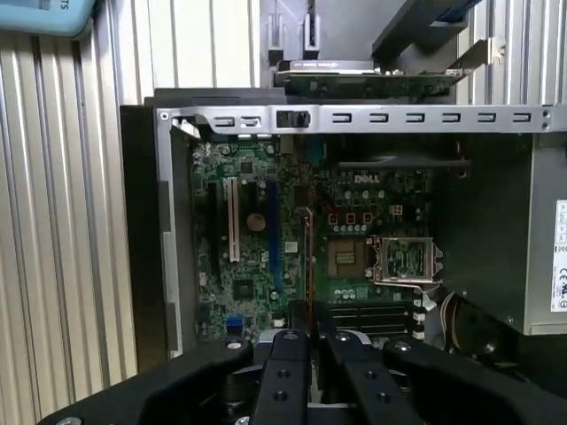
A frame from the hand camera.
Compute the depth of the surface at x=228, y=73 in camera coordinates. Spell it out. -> Thirty-six centimetres.
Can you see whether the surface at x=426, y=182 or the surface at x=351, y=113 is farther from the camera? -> The surface at x=426, y=182.
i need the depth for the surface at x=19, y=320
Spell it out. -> Thirty-nine centimetres.
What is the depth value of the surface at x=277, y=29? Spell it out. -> Thirty-five centimetres.
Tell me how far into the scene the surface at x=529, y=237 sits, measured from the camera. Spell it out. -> Twenty-four centimetres.
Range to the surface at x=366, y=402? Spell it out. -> Eight centimetres.
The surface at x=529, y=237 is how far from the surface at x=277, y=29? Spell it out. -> Twenty-nine centimetres.
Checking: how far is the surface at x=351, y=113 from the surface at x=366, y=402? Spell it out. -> Seventeen centimetres.
